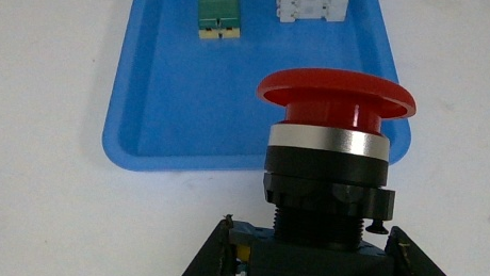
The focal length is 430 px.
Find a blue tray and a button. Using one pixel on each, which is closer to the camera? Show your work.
Blue tray: pixel (165, 100), depth ≈ 41.6 cm
Button: pixel (332, 161), depth ≈ 8.6 cm
Compare the depths: 8.6 < 41.6
Answer: button
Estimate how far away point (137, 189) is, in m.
0.365
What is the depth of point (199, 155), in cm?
38.3
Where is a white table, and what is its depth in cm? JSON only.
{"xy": [22, 139], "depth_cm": 39.1}
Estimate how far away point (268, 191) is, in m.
0.093
